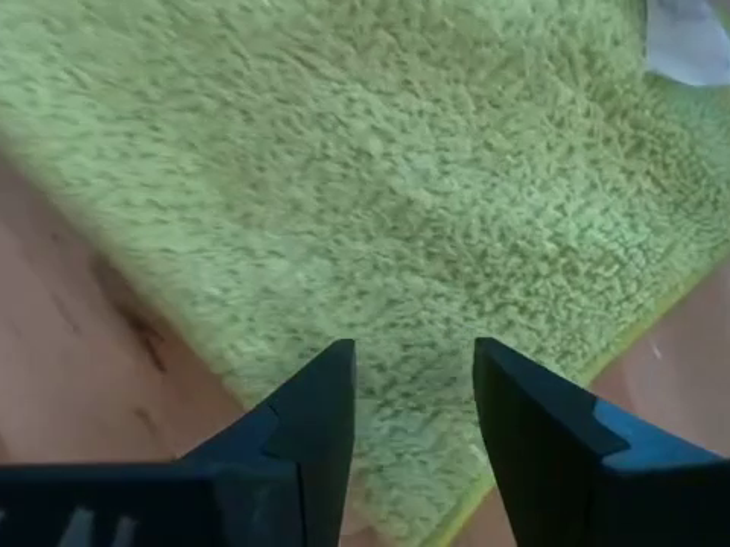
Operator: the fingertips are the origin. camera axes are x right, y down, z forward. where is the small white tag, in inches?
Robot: (3.0, -3.1, 0.9)
